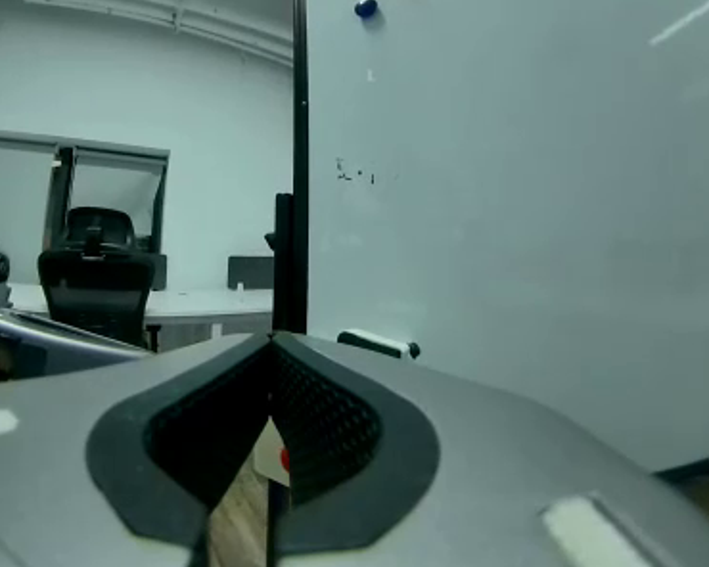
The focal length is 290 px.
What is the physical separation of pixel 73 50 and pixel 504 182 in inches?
103.32

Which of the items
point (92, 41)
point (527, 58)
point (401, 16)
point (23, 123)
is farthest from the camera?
point (92, 41)

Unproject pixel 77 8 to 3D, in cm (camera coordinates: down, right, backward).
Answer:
(-178.7, -181.5, -76.4)

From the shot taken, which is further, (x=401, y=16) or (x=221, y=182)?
(x=221, y=182)

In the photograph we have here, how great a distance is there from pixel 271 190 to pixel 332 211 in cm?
212.1

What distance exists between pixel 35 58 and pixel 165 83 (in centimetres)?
105.0

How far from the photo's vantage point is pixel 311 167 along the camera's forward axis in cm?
31.2

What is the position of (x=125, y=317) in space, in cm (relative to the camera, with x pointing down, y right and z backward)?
(21.9, -101.9, -109.5)

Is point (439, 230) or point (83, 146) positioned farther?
point (83, 146)

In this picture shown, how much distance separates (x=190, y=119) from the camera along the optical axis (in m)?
1.680

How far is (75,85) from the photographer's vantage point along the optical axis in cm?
105.8

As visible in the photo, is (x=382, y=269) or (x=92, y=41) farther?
(x=92, y=41)

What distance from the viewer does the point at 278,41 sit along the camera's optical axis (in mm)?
1722

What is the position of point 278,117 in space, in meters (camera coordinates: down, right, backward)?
(-1.413, -0.607, -2.144)

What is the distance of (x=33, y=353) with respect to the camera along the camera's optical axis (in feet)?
0.277

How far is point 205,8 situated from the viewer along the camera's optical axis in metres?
1.238

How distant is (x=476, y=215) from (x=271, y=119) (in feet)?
7.845

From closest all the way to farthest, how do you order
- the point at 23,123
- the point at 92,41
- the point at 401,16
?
the point at 401,16, the point at 23,123, the point at 92,41

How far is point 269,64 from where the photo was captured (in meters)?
1.985

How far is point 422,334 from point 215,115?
2289 millimetres

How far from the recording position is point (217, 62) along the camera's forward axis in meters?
1.686

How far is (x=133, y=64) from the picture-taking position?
127.2cm

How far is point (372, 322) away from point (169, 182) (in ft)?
6.750
